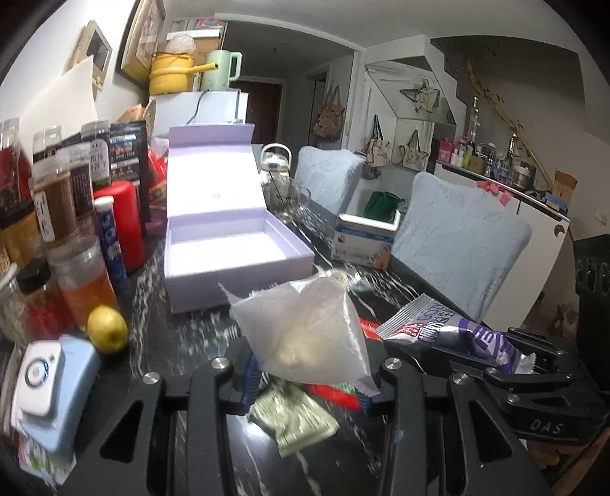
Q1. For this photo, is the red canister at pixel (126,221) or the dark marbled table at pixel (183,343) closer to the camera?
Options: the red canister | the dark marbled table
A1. the dark marbled table

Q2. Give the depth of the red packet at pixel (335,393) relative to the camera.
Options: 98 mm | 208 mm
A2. 208 mm

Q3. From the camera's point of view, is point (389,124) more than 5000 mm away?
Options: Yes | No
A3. No

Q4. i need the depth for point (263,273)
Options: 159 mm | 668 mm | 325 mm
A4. 325 mm

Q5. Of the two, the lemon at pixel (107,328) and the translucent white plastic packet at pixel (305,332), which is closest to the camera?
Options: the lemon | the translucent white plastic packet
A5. the translucent white plastic packet

